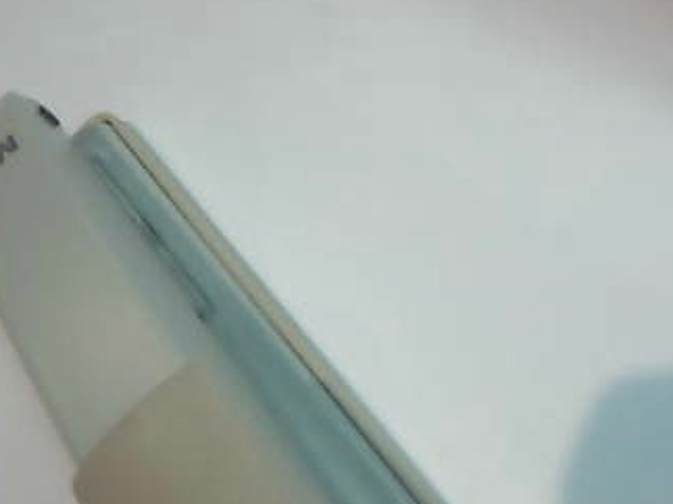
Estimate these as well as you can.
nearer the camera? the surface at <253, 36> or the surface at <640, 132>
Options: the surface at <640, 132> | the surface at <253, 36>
the surface at <640, 132>
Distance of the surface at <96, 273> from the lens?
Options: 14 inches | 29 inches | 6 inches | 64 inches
6 inches
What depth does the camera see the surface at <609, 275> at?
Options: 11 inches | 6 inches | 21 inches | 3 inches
6 inches
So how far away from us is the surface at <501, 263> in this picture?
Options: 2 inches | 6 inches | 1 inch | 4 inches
6 inches
